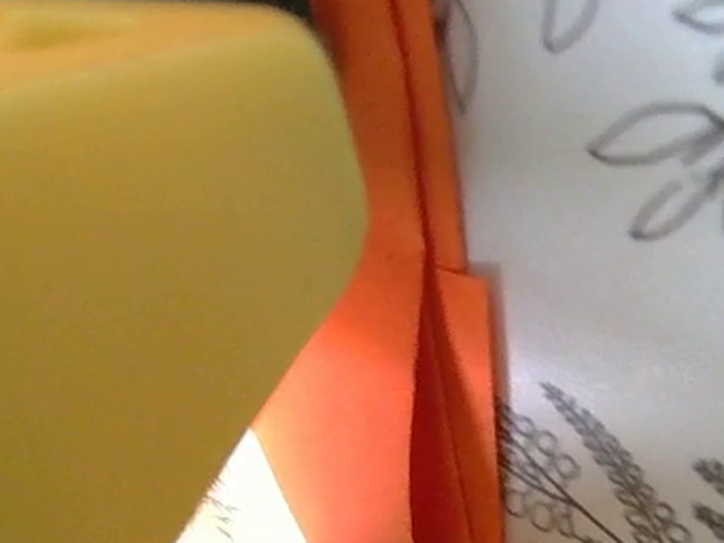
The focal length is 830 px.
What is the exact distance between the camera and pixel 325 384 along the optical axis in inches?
3.11

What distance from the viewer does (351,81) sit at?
0.067 m

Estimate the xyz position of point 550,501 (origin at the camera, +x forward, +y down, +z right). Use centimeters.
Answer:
(6.5, 1.8, 1.5)

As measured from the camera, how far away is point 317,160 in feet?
0.146

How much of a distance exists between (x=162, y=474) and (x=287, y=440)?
0.151ft

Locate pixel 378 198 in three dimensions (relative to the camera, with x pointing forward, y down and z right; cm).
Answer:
(6.8, -0.6, 0.1)

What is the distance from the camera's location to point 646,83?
0.050m

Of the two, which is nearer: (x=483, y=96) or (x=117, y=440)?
(x=117, y=440)

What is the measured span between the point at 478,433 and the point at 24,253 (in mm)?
45

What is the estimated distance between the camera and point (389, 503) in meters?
0.077

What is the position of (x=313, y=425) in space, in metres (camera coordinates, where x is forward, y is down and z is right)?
(0.082, 0.015, -0.005)

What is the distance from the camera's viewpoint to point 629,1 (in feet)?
0.164

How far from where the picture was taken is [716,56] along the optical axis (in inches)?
1.86

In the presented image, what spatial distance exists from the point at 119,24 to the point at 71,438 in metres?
0.020

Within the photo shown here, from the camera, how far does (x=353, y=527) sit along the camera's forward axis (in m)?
0.082

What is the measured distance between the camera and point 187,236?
0.127 ft

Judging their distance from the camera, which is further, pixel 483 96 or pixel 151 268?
pixel 483 96

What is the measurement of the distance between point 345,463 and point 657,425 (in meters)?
0.033
